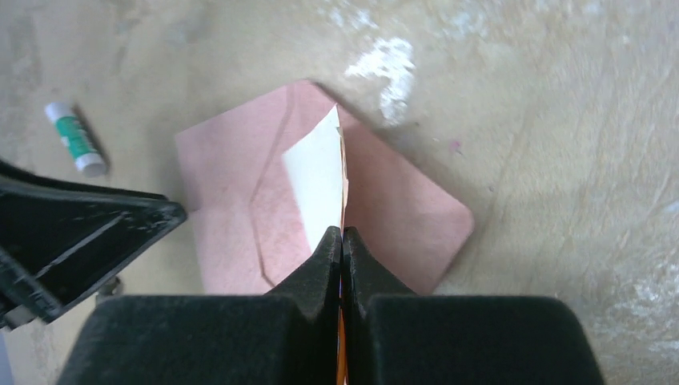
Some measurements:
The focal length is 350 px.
Question: please estimate depth for point (x=159, y=128)
a: 124 millimetres
b: 258 millimetres
Answer: b

Question: What's the distance from my viewpoint to point (x=351, y=135)?
a: 167 millimetres
b: 119 millimetres
Answer: a

Question: Judging from the image, how far is point (x=290, y=101) from point (x=640, y=101)?
a: 69 millimetres
b: 149 millimetres
Answer: b

Question: How do point (x=290, y=101) and point (x=315, y=286) compare, which is closer to the camera?
a: point (x=290, y=101)
b: point (x=315, y=286)
Answer: b

Question: Point (x=85, y=304) is how far from the camera?
a: 726 millimetres
b: 194 millimetres
c: 101 millimetres
d: 376 millimetres
Answer: d

